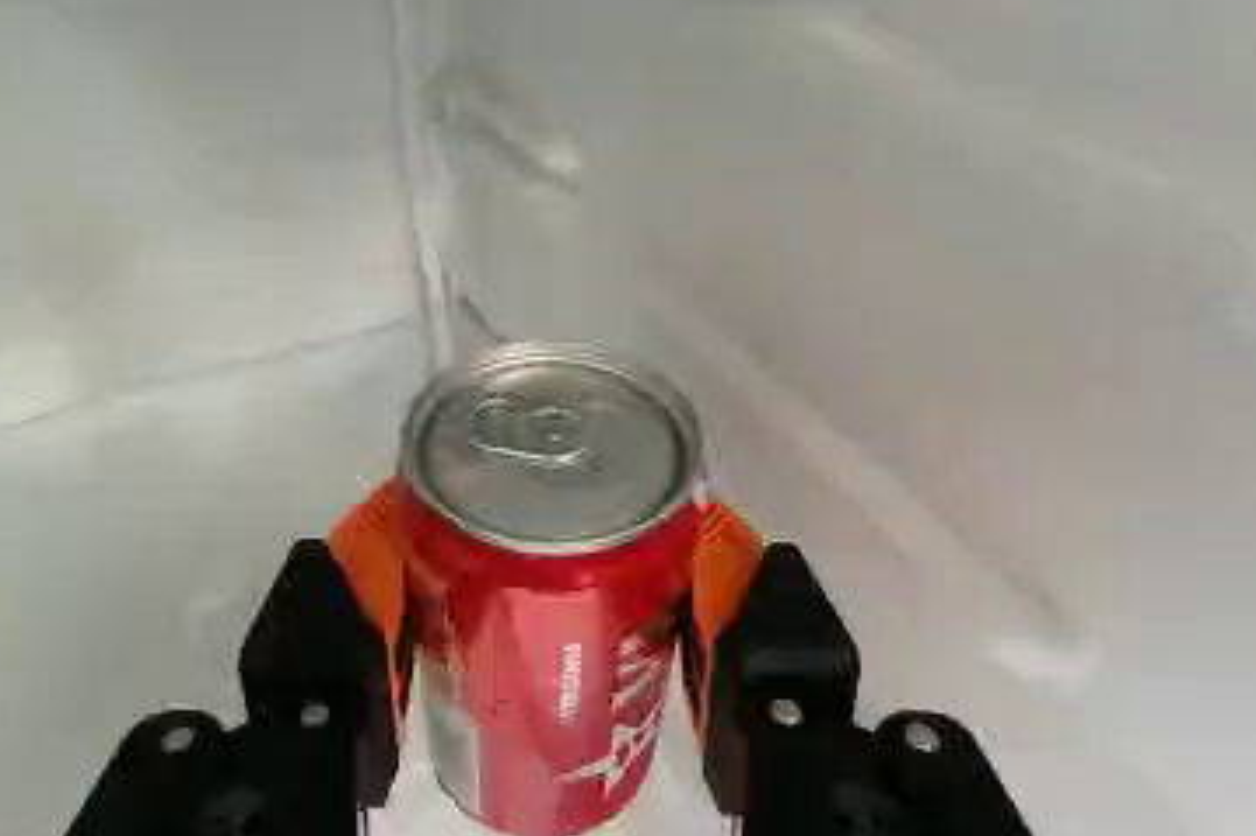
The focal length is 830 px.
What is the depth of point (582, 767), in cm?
16.8
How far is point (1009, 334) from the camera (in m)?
0.15
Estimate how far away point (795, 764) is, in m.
0.12
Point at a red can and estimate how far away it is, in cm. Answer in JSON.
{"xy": [551, 456], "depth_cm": 14.5}
